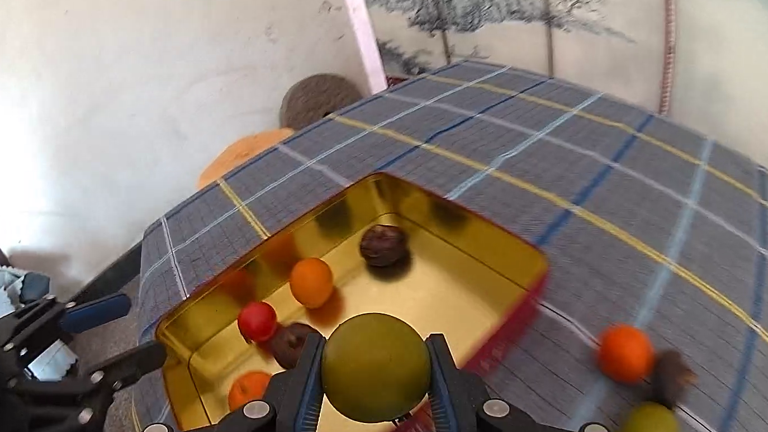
In a depth map from this camera where larger values mean farther, would the small orange at (251, 387) have a smaller value than the green fruit at (375, 361)?
Answer: no
If this photo were mirrored left to right, would the small orange at (251, 387) end up on the left half?
Answer: no
If the gripper were directly over the green fruit at (375, 361) but should be over the small orange at (251, 387), which way should it shift to correct the error, left or right?
Answer: left
Would the red fruit at (257, 321) survive a crop that discards the right half of the image?
Answer: yes
Coming at the red fruit at (257, 321) from the same side as the green fruit at (375, 361): is that the right or left in the camera image?
Answer: right
